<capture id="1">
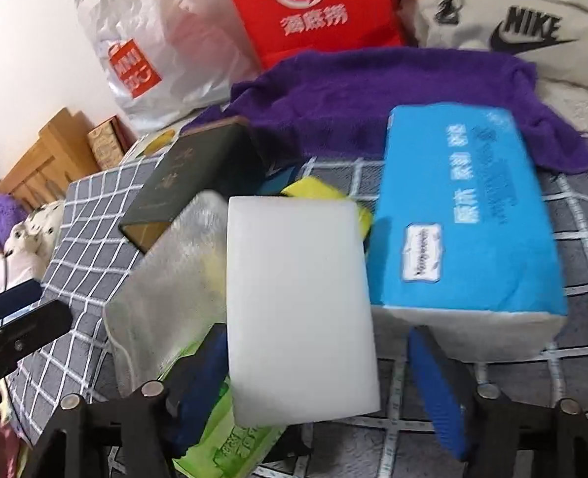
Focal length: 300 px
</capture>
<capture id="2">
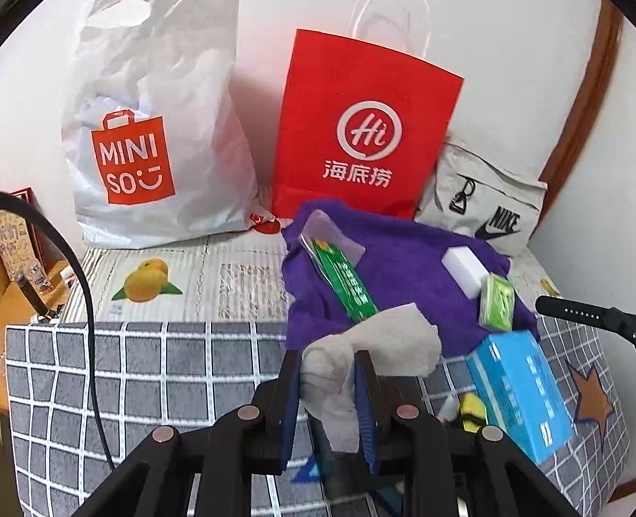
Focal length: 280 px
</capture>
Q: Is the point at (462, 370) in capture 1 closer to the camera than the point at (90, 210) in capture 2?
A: yes
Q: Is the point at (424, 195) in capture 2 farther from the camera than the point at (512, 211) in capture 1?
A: yes
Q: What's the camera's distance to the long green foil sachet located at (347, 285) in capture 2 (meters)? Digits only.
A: 0.318
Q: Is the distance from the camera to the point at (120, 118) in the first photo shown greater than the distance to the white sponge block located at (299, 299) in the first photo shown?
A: yes
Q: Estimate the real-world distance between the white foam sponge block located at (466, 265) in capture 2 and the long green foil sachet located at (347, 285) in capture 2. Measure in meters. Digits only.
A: 0.199
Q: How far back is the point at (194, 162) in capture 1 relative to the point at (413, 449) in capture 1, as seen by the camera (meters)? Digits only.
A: 0.109
